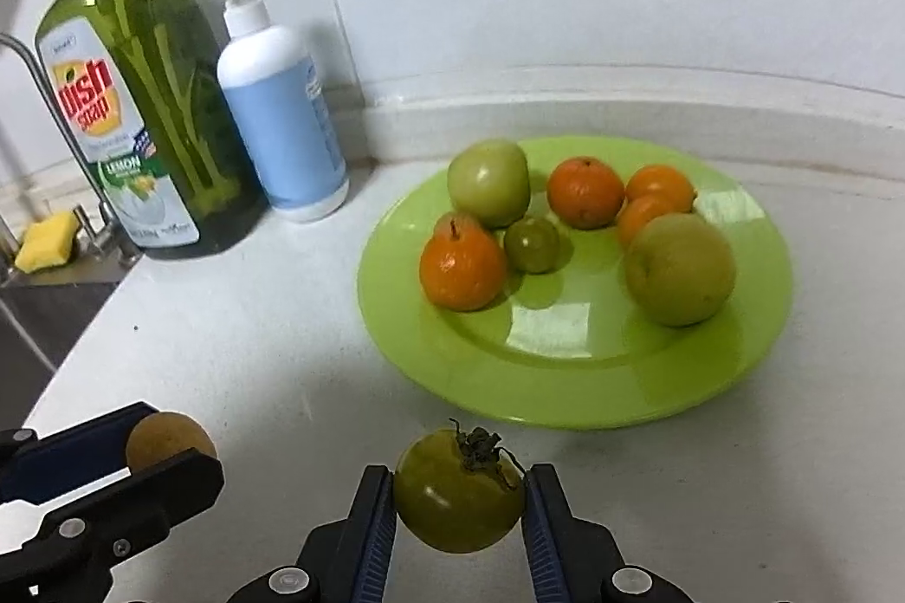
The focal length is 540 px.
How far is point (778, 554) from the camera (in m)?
0.16
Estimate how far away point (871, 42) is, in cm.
23.7
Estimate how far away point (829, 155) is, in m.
0.30
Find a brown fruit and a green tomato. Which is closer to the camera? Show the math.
Brown fruit: at (164, 437), depth ≈ 13.4 cm
Green tomato: at (457, 492), depth ≈ 11.0 cm
Compare the depths: 11.0 < 13.4
Answer: green tomato
